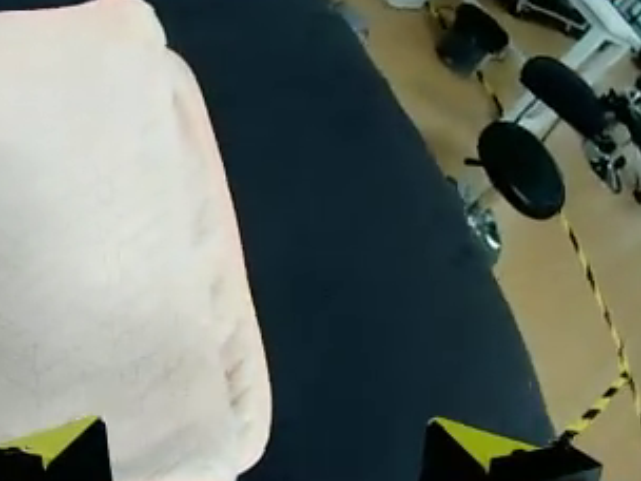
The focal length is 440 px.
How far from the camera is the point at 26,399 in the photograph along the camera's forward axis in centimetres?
18.7

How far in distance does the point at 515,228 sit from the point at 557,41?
77.54 inches

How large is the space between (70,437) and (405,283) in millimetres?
261

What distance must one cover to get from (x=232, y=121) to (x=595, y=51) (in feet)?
5.156

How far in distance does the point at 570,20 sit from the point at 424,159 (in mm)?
3314

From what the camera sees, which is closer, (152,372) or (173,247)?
(152,372)

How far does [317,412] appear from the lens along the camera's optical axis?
247 mm

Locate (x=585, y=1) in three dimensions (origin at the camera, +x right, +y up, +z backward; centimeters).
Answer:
(93.4, 83.9, -117.5)

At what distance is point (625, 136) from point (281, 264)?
8.831 feet

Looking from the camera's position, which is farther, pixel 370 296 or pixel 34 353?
pixel 370 296

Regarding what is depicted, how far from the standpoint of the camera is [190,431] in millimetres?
212

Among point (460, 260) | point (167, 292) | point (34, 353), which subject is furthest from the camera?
point (460, 260)

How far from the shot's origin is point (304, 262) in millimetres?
289

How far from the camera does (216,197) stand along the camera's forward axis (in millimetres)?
279

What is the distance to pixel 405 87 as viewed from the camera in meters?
1.598

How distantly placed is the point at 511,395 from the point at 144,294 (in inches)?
10.62

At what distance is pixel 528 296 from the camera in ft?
4.491

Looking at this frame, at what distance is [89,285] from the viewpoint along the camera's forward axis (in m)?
0.227

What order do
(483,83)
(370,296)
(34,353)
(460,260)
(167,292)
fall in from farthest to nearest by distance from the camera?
(483,83) → (460,260) → (370,296) → (167,292) → (34,353)

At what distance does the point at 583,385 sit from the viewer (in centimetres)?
129.6

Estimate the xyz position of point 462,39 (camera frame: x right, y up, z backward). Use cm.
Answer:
(60.5, 83.9, -165.2)

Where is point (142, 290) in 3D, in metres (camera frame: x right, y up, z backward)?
(-0.101, -0.027, -0.238)

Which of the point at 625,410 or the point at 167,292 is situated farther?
the point at 625,410
